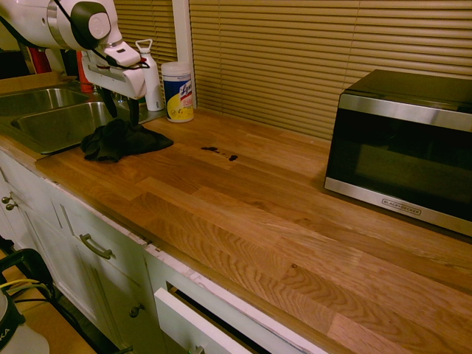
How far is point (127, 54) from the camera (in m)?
0.664
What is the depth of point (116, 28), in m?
0.660
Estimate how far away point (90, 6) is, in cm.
55.1
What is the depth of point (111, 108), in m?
0.815
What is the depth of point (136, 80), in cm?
68.3
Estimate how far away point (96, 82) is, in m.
0.761
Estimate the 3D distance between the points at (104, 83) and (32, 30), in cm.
20.2
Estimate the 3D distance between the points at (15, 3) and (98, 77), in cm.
22.7
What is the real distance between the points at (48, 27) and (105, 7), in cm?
11.6
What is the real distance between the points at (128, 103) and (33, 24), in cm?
24.6
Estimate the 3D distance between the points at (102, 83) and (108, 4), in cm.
19.6
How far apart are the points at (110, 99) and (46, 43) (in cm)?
23.6
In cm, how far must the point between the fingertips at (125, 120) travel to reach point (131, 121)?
5.1
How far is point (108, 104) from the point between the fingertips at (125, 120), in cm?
5.9
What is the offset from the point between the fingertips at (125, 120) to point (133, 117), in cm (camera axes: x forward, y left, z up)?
-4.6, -4.1, -0.1
